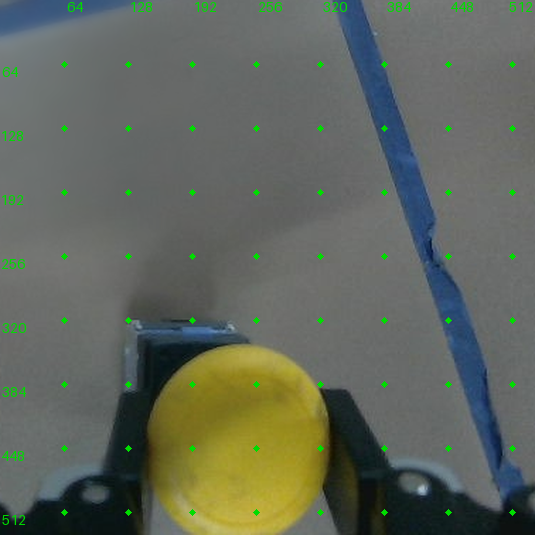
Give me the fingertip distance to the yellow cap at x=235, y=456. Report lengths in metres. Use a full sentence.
Distance from the claw tips to the yellow cap at x=235, y=456 is estimated at 0.03 meters.
